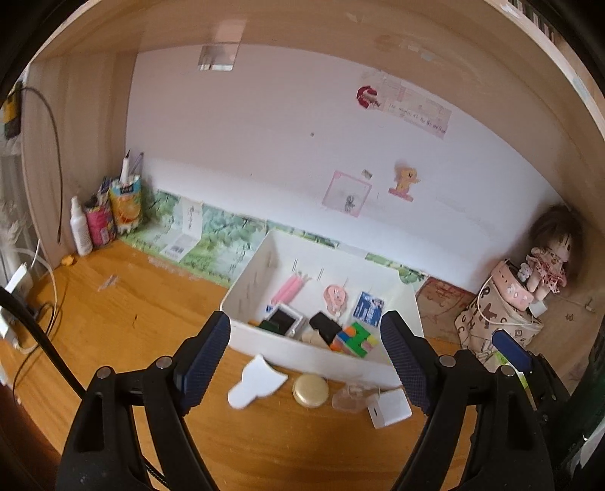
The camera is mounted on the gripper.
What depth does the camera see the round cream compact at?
294 mm
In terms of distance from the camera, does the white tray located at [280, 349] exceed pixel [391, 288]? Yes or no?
No
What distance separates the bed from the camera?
I can't answer that: there isn't a bed in the photo.
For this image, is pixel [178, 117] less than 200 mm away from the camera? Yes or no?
No
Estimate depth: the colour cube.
336 mm
